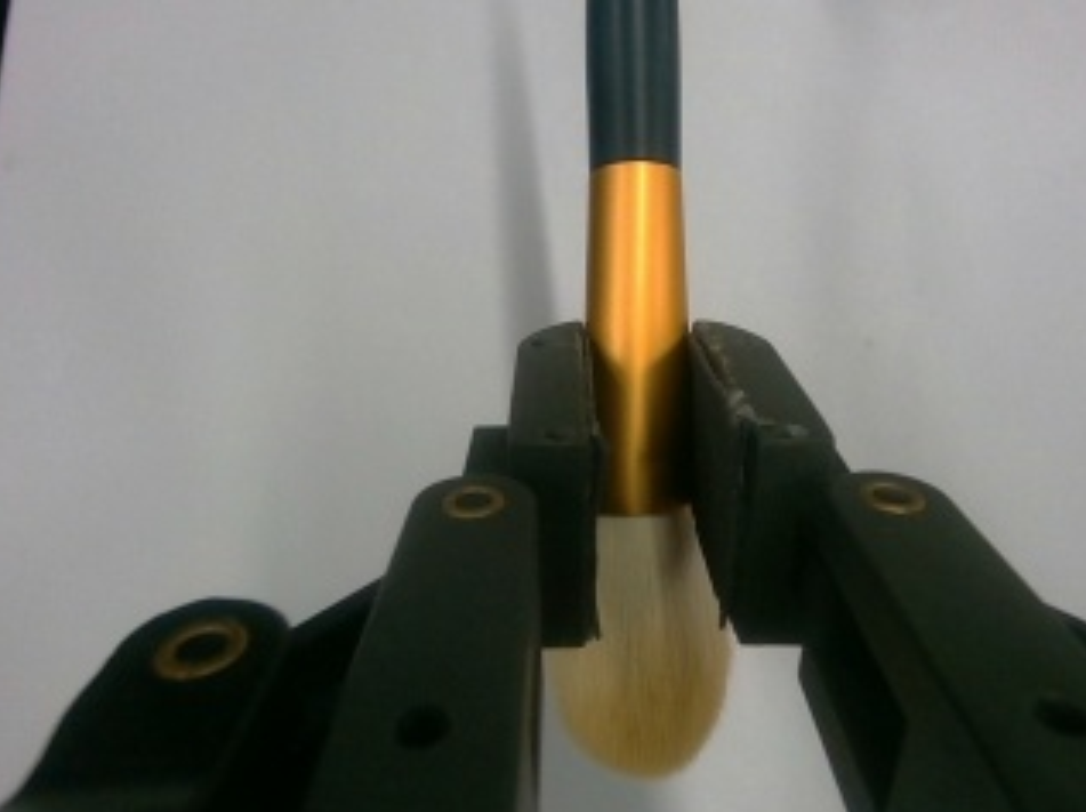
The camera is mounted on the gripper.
Let's figure out how wide the gold ferrule near x=632, y=251 is. I need it in millimetres. Tell me briefly.
=> The breadth of the gold ferrule near x=632, y=251 is about 11 mm.
Work out how far the gold ferrule near x=632, y=251 is from the camera's viewpoint. I need it in millimetres. Tell me briefly.
=> The depth of the gold ferrule near x=632, y=251 is 90 mm.
Next: overall length of the gold ferrule near x=632, y=251. I need it in millimetres. Tell me briefly.
=> From one end to the other, the gold ferrule near x=632, y=251 is roughly 43 mm.
